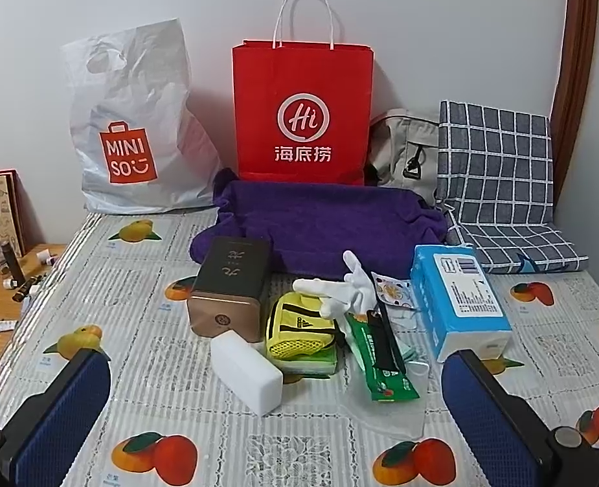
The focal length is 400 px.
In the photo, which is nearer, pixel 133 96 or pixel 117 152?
pixel 133 96

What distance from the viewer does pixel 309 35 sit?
0.671m

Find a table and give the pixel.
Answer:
[290,475]

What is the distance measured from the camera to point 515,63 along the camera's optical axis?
0.705 m

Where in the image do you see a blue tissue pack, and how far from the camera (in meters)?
[462,307], 0.429 meters

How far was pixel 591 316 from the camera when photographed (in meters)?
0.495

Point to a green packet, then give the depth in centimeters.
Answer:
(381, 361), 41.0 centimeters

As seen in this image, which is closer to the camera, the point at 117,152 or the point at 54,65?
the point at 117,152

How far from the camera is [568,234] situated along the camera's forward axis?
0.792m

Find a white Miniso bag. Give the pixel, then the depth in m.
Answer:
(134, 131), 0.540 m

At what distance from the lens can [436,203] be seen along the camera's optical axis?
2.146 ft

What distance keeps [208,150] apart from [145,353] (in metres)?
0.368

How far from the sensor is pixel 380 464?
328mm

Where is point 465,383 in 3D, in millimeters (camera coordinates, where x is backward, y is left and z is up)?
(-99, -46, -39)

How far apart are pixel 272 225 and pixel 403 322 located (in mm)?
245

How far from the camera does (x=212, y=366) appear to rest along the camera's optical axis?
0.417 metres

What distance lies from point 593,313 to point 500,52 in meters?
0.547

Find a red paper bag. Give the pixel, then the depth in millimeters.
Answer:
(302,112), 632 millimeters

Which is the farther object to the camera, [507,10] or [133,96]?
[507,10]

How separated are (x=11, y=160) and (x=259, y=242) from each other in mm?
700

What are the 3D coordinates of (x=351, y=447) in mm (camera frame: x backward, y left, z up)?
(-345, -52, -195)

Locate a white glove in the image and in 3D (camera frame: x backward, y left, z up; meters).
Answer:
(339,287), at (-0.470, -0.048, -0.053)

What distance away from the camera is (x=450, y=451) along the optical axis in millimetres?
338
